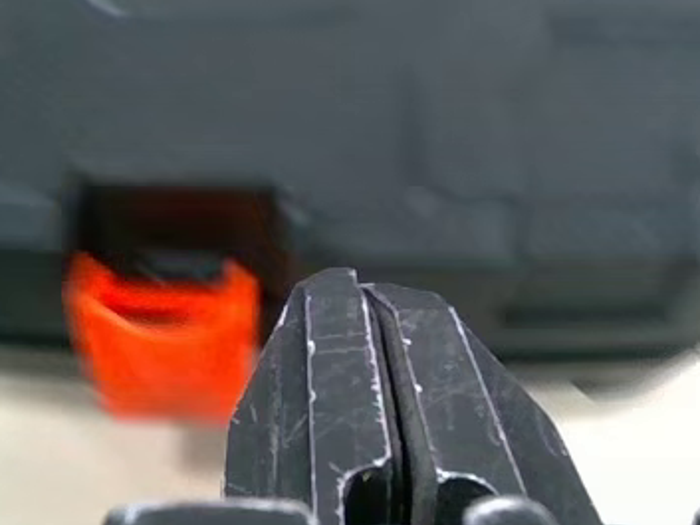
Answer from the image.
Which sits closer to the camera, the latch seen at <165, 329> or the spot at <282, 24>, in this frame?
Out of the latch seen at <165, 329> and the spot at <282, 24>, closest to the camera is the latch seen at <165, 329>.
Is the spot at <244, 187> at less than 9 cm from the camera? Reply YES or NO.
NO.
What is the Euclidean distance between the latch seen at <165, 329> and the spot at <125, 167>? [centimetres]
Taking depth into account, the latch seen at <165, 329> and the spot at <125, 167> are 2.9 cm apart.
